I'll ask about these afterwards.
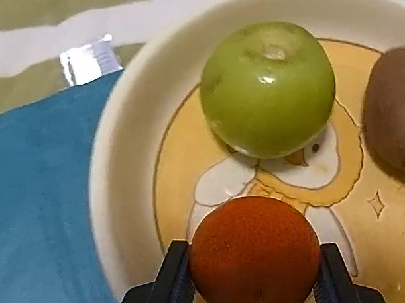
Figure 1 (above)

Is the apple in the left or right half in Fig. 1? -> right
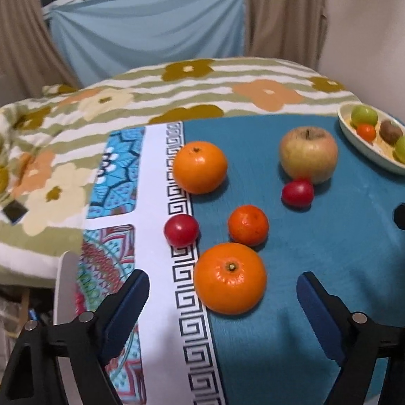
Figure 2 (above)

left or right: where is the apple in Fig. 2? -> right
